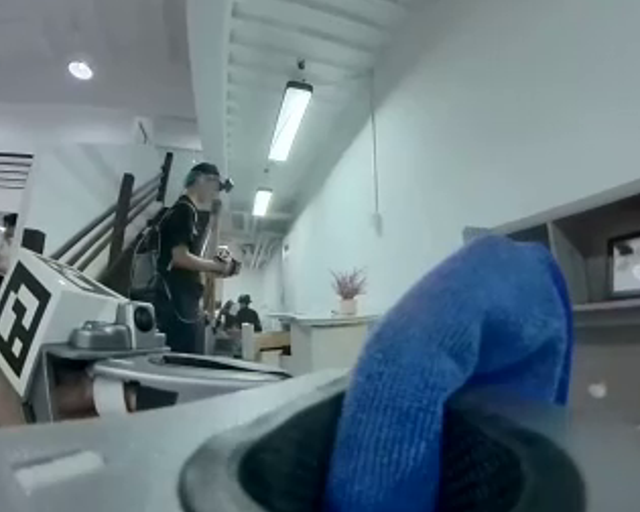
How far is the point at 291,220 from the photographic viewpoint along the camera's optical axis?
15.027 feet

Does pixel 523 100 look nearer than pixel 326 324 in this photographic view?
Yes

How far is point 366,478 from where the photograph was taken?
2.77 inches

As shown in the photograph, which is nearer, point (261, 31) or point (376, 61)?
point (261, 31)

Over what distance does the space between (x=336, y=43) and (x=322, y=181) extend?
154.0 centimetres

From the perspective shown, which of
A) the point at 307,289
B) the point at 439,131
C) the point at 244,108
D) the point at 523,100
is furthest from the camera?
the point at 307,289

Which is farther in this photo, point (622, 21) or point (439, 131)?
point (439, 131)

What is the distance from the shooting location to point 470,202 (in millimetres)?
1103

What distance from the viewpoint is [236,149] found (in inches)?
140.53

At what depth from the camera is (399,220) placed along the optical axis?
168.5cm

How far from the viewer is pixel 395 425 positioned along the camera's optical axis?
0.071 metres

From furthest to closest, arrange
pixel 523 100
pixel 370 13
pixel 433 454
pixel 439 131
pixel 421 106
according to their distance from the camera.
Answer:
pixel 370 13 → pixel 421 106 → pixel 439 131 → pixel 523 100 → pixel 433 454

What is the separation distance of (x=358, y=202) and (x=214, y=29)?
1.539m

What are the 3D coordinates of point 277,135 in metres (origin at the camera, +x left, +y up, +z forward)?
(0.401, 1.045, 2.603)

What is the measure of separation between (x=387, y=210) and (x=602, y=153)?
4.312 feet

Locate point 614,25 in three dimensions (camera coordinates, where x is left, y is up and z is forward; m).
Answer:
(-0.774, 0.630, 0.447)

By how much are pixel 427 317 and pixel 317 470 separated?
0.179 ft

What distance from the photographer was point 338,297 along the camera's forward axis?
5.493ft

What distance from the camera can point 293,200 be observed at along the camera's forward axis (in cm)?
452.5

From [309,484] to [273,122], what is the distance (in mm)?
3308

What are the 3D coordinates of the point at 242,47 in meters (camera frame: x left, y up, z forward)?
(0.648, 1.532, 2.040)

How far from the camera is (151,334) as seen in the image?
0.221 m

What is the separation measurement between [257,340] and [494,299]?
2124mm
